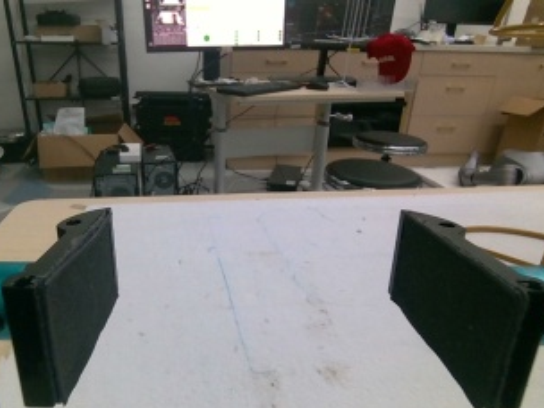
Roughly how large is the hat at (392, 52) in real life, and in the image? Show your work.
Actual span ≈ 19.5 cm
Edge pixels: (382, 36), (406, 76)
Apparent span = √((406 - 382)² + (76 - 36)²) = 47 px
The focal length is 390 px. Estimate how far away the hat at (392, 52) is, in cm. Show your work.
Depth = focal length × actual span / apparent span = 390 × 19.5 / 47 = 161.8 cm
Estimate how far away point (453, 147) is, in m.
2.87
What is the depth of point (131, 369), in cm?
21.4
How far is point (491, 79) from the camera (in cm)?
270.6
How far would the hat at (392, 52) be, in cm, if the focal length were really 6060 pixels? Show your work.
Depth = focal length × actual span / apparent span = 6060 × 19.5 / 47 = 2514.3 cm
